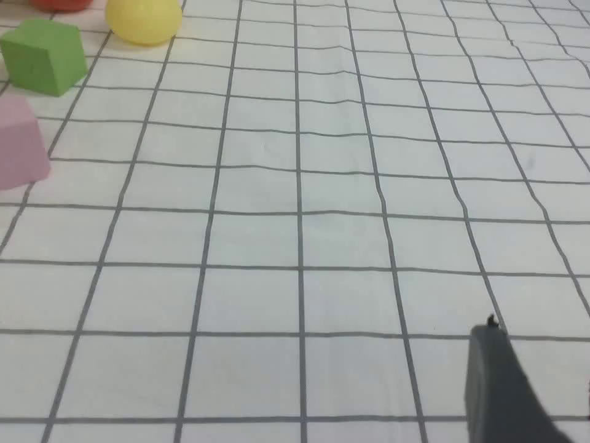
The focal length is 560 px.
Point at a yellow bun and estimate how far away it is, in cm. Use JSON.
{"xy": [144, 19], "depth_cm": 42.0}
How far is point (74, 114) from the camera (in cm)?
37.1
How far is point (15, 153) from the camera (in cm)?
30.3
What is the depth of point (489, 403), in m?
0.084
